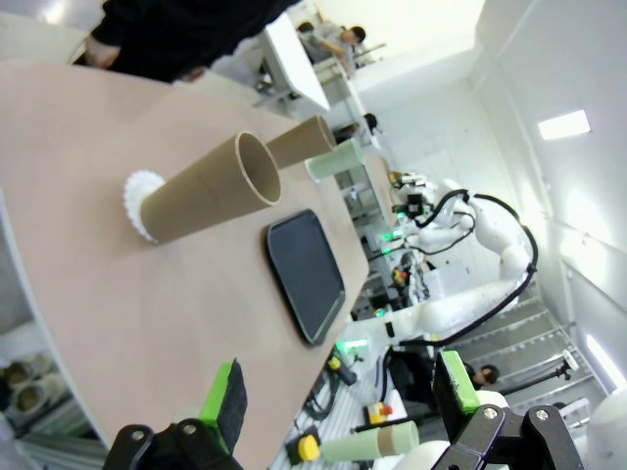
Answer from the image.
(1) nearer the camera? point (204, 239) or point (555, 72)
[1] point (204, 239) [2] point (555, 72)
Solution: 1
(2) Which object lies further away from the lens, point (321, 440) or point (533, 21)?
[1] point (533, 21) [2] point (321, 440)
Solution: 1
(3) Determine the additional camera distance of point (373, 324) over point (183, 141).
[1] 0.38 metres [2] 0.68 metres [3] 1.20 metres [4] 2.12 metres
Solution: 2
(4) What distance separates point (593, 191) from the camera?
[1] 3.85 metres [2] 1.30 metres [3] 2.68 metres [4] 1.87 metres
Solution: 3
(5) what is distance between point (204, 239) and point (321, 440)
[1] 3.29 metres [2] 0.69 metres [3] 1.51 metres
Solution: 2
